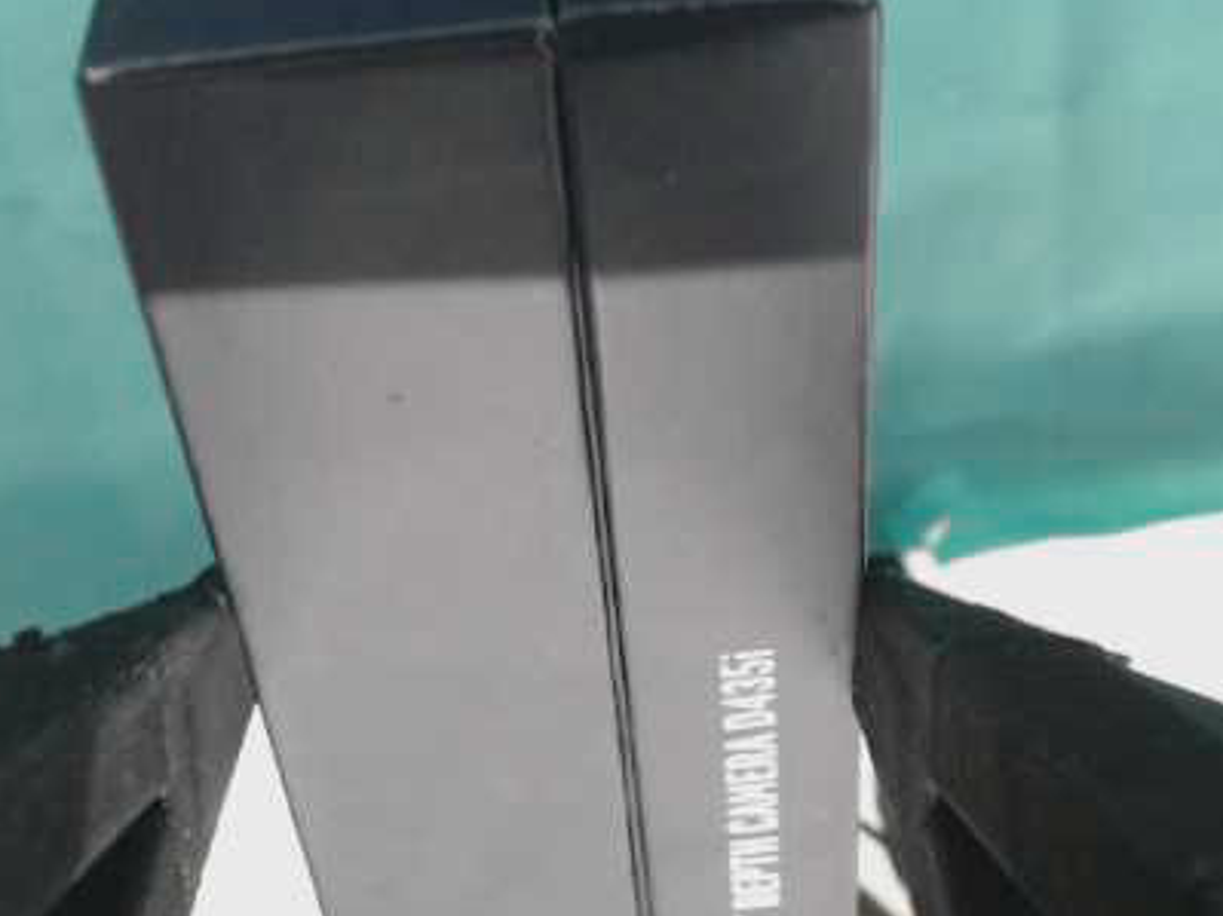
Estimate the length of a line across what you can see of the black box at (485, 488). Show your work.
Actual size ≈ 5.1 cm
Opposite edges: (197, 488), (865, 488)
Size in pixels = 865 − 197 = 668 px
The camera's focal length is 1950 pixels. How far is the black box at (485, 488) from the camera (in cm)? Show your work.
Depth = focal length × actual size / size in pixels = 1950 × 5.1 / 668 = 14.9 cm
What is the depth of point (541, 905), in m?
0.180
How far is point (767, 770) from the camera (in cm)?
16.8
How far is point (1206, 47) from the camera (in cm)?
51.4
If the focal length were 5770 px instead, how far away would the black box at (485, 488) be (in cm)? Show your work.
Depth = focal length × actual size / size in pixels = 5770 × 5.1 / 668 = 44.1 cm
